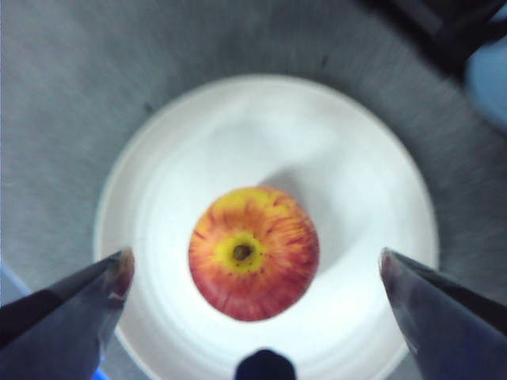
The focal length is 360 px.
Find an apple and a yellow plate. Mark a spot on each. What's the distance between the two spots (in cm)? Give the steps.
Apple: pixel (253, 252), depth ≈ 16.8 cm
Yellow plate: pixel (175, 158), depth ≈ 24.0 cm
Difference across the image ≈ 7.4 cm
Depth difference = 24.0 − 16.8 = 7.2 cm
Distance = √(difference across the image² + depth difference²) = √(7.4² + 7.2²) = 10.3 cm
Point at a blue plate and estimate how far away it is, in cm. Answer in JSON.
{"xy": [486, 78], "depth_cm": 20.6}
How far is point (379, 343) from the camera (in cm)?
21.2
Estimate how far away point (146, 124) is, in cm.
24.5
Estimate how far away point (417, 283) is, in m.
0.11
